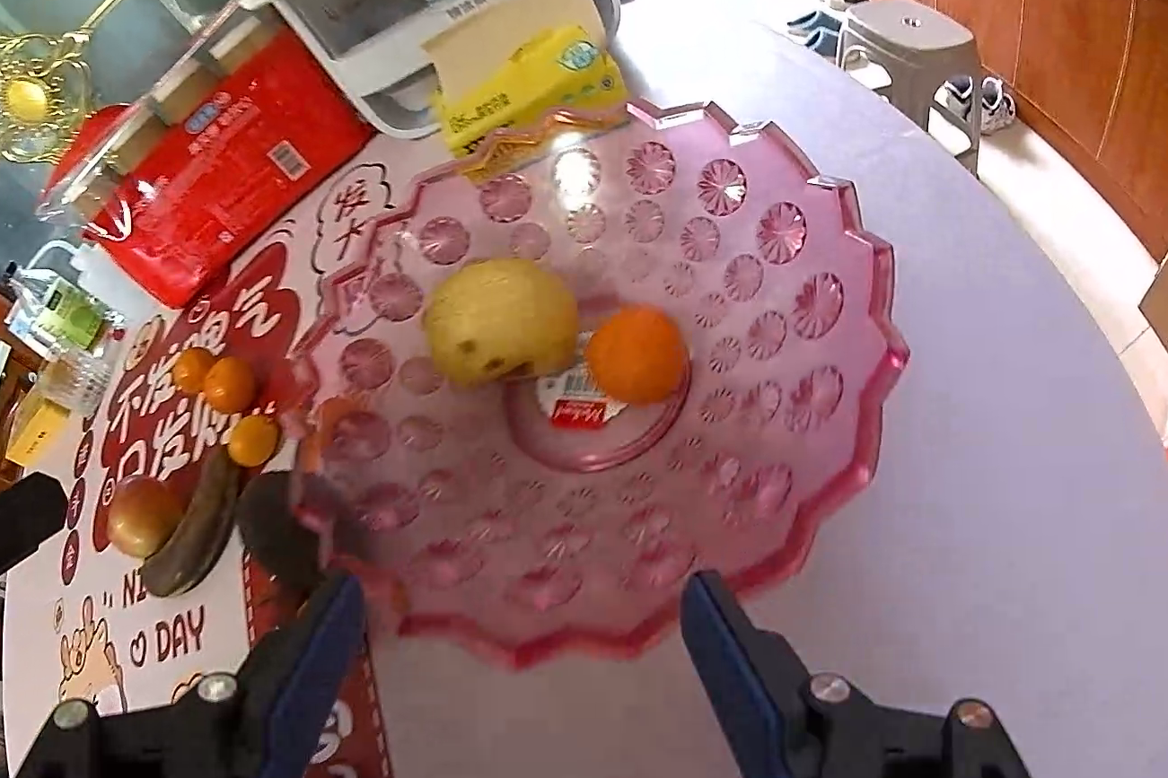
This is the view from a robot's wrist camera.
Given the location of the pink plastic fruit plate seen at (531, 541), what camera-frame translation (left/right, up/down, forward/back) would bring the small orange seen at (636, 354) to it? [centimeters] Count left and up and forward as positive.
[4.4, -7.7, -0.4]
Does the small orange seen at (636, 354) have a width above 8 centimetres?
No.
